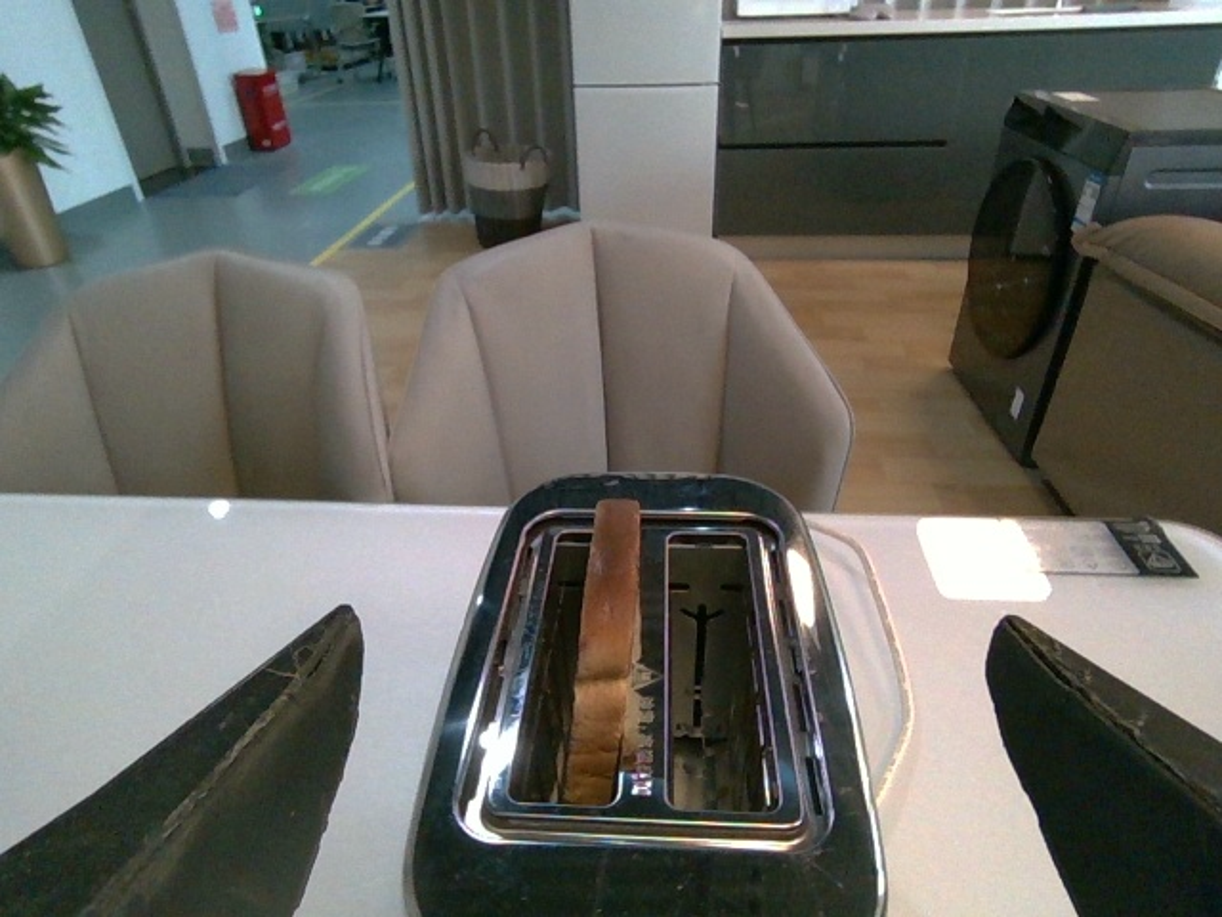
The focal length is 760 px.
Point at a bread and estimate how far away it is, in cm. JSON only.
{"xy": [608, 640], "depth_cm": 26.7}
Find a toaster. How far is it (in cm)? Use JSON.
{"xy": [650, 849], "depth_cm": 23.0}
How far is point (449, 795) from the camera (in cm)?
25.1
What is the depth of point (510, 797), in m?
0.252
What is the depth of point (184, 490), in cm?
87.9
